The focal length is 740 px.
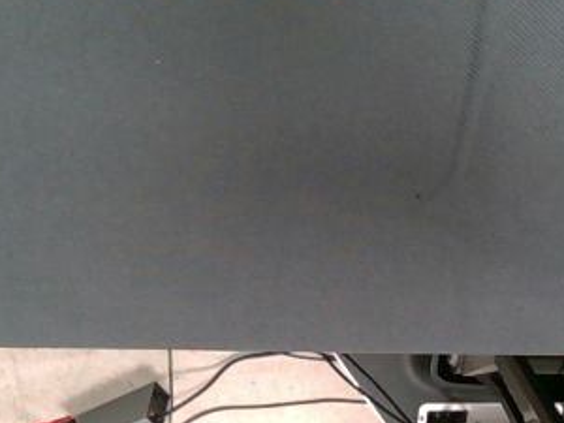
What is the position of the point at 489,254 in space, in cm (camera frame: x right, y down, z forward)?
(7.0, 1.4, 24.1)

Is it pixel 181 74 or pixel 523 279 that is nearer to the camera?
pixel 181 74

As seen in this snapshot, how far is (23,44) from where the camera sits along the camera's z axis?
8.37 inches

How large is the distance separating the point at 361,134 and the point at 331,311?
2.68 inches

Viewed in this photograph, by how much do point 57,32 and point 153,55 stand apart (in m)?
0.026

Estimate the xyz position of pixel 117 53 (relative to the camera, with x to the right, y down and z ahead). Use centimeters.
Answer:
(-4.5, -4.3, 21.2)

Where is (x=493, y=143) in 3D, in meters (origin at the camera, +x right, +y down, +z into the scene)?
(0.064, -0.021, 0.220)

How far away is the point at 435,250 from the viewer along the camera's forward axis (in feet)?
0.793

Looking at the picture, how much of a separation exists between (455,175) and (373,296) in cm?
5.3

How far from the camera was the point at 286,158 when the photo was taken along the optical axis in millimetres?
226

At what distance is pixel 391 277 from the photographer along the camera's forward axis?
248 mm

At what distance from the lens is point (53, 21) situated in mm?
209

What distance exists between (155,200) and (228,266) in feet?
0.107

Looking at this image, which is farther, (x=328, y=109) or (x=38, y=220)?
(x=38, y=220)

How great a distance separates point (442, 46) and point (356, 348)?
11.4 cm

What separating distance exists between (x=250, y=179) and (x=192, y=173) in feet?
0.058

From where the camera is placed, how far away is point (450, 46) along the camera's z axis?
206mm

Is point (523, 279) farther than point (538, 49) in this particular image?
Yes

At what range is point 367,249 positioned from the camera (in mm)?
242

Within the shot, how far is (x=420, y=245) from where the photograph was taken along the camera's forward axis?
0.789ft

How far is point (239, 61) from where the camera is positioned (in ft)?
0.695
